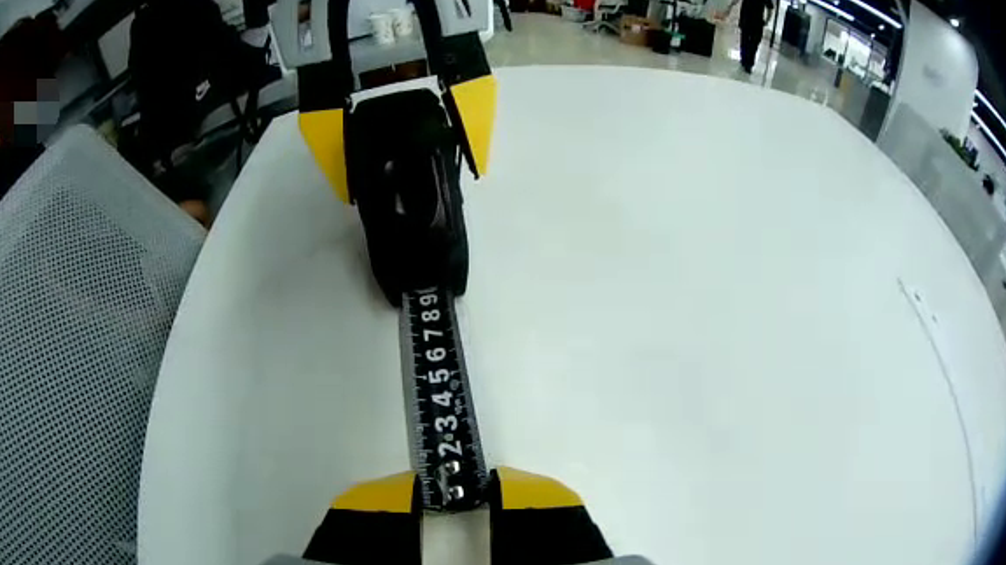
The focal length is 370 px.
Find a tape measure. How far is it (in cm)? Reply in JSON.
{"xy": [452, 469], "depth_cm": 11.3}
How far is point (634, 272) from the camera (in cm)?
18.3
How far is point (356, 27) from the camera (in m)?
0.856
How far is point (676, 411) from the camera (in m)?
0.133
